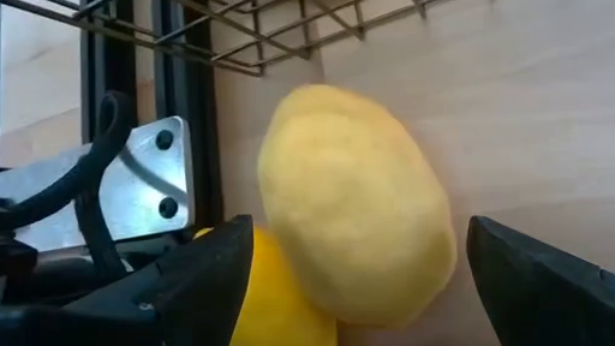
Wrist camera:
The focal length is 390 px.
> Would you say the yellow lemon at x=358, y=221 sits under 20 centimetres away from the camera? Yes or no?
yes
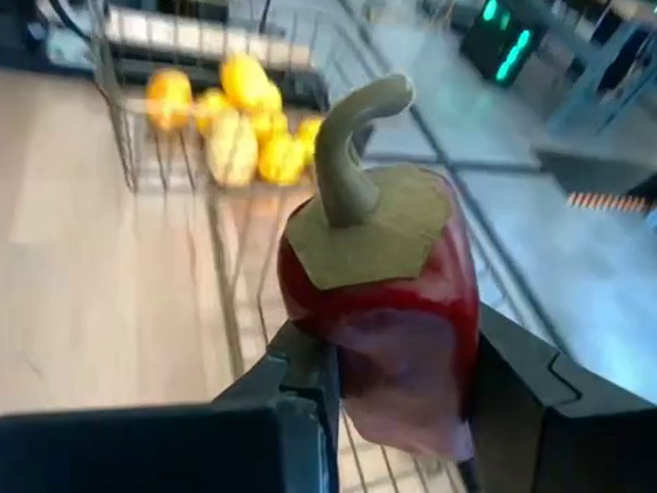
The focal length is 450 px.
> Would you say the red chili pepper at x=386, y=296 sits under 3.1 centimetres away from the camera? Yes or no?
no
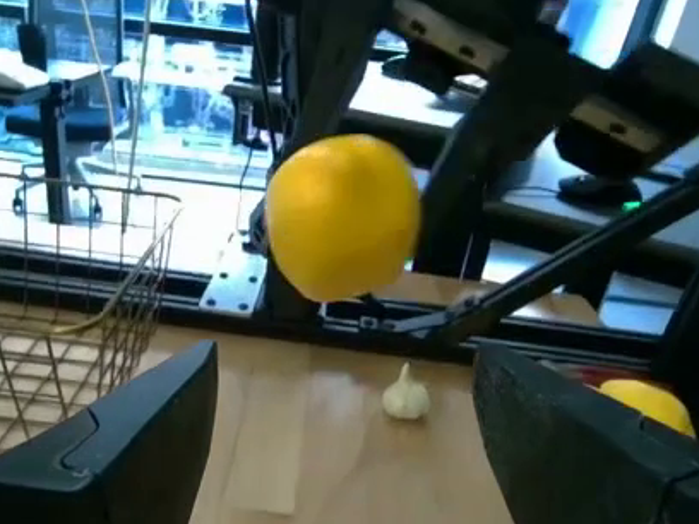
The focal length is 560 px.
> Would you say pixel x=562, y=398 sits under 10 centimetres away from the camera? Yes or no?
yes
